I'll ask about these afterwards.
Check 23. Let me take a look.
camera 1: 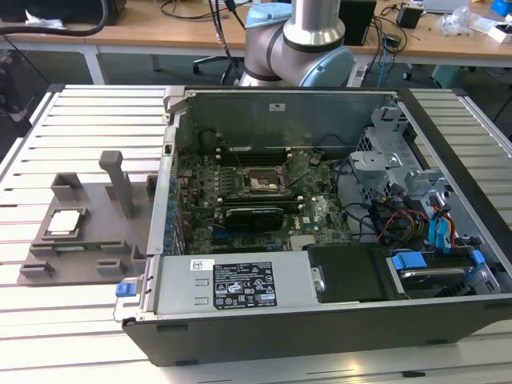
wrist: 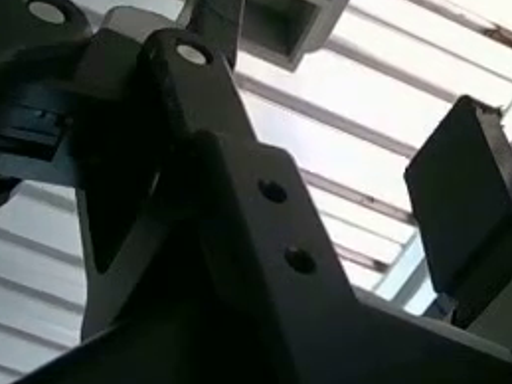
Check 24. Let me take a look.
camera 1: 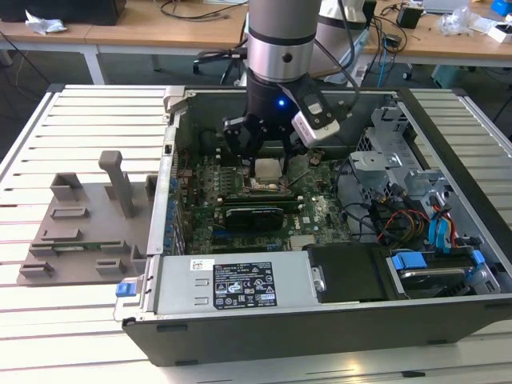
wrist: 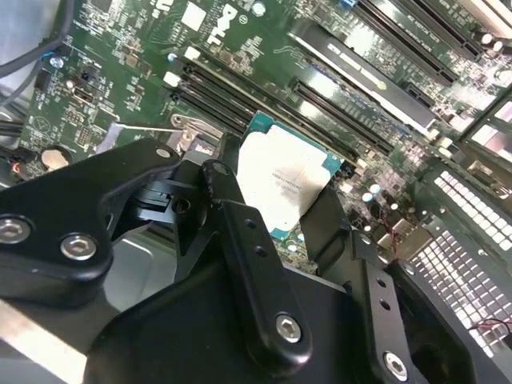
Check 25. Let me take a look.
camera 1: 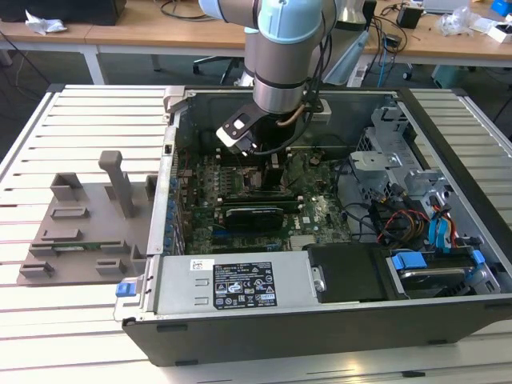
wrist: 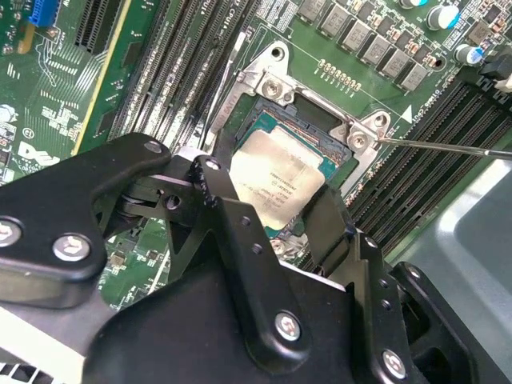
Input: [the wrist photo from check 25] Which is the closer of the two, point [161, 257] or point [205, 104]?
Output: point [205, 104]
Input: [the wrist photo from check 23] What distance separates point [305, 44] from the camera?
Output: roughly 32.8 cm
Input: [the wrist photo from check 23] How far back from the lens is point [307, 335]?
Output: roughly 7.1 cm
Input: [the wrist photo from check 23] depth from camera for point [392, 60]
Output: roughly 38.0 cm
